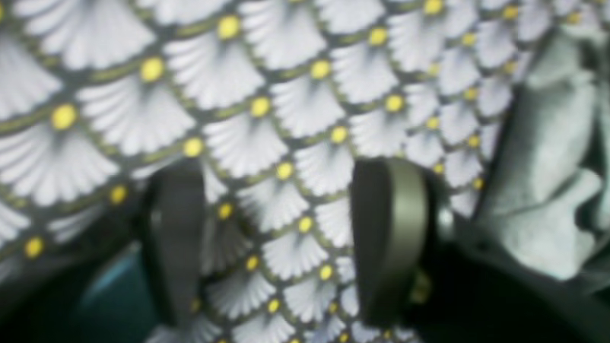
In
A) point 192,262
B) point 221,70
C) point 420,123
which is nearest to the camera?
point 192,262

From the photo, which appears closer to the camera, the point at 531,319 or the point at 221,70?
the point at 531,319

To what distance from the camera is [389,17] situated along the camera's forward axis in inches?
6.53

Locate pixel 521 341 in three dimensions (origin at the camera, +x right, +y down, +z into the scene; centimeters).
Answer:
(3.6, 2.9, 6.9)

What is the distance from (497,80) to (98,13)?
186 millimetres

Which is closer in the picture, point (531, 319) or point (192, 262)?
point (531, 319)

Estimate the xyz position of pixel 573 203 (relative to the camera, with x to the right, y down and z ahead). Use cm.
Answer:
(14.7, 1.8, 23.4)

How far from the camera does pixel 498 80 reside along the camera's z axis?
0.722ft

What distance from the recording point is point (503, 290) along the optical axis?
7.3cm

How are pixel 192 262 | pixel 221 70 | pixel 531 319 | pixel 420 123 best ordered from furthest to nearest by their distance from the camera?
1. pixel 420 123
2. pixel 221 70
3. pixel 192 262
4. pixel 531 319

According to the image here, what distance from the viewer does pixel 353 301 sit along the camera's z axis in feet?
0.678

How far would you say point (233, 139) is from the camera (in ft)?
0.470

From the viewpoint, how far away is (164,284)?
0.292ft

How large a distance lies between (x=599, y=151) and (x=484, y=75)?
0.289ft

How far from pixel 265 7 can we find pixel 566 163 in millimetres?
191

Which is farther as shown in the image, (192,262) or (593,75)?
(593,75)

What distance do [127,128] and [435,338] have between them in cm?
10.1

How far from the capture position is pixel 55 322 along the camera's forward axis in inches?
2.52

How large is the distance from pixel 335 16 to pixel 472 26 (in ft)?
0.253

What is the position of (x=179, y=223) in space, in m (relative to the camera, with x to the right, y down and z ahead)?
(-0.029, 0.012, 0.094)

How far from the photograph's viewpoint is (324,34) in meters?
0.152

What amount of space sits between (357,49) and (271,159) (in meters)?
0.052

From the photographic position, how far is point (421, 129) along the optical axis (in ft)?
0.649
